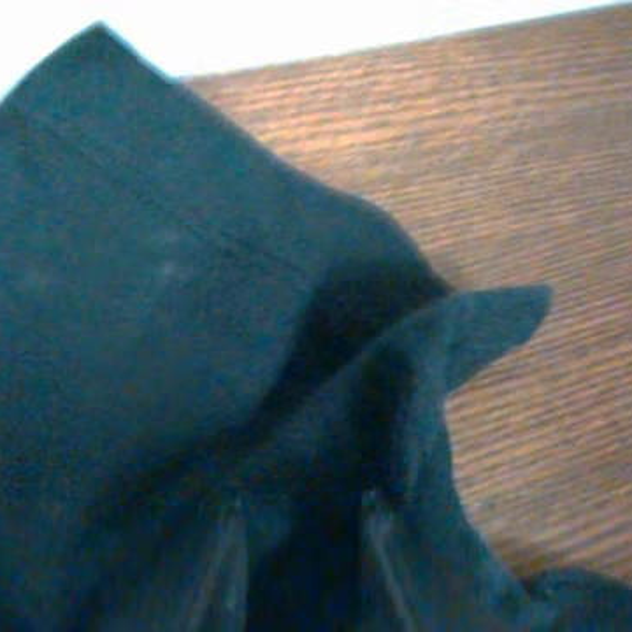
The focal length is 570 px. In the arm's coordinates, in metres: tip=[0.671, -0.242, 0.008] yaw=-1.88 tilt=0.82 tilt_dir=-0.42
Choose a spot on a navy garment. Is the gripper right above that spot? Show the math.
Navy garment: pixel (100, 383)
Where the gripper would land: (299, 519)
Error right in the picture ~ -0.037 m
Error up in the picture ~ 0.023 m
Picture right, in the arm's axes = (cos(yaw), sin(yaw)) = (cos(-1.88), sin(-1.88)) = (-0.304, -0.953)
Picture up, in the arm's axes = (-sin(yaw), cos(yaw)) = (0.953, -0.304)
Move = error right * picture right + error up * picture up = -0.037 * (-0.304, -0.953) + 0.023 * (0.953, -0.304) = (0.033, 0.028) m
Target = tip + move = (0.671, -0.242) + (0.033, 0.028) = (0.704, -0.214) m
Length of the move = sqrt(0.033**2 + 0.028**2) = 0.043 m
Lined up (within 0.02 m)? 0.043 >= 0.02, so no
